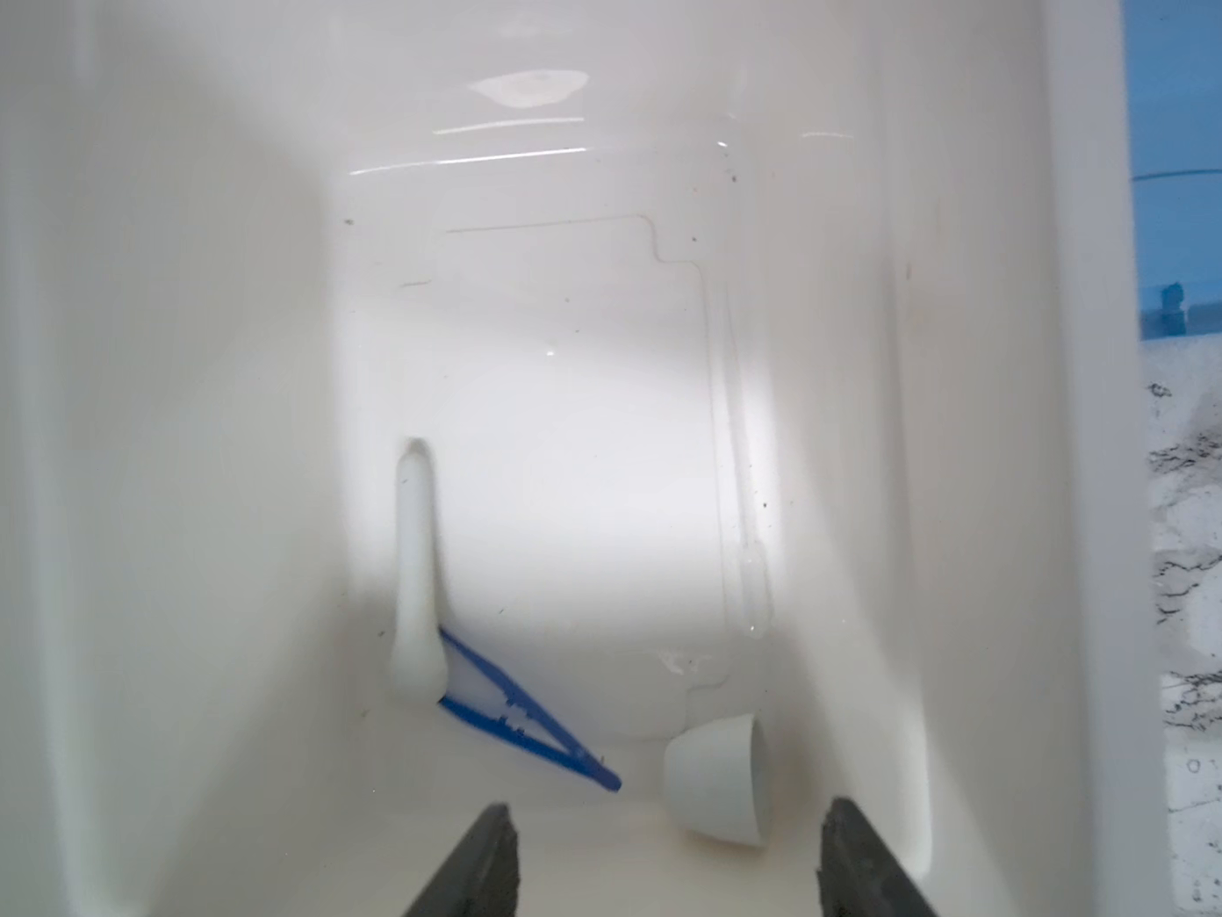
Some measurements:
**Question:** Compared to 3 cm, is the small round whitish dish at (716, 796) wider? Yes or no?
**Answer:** yes

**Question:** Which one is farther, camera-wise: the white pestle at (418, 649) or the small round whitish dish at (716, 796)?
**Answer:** the white pestle

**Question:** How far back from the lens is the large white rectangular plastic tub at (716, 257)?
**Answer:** 25.9 cm

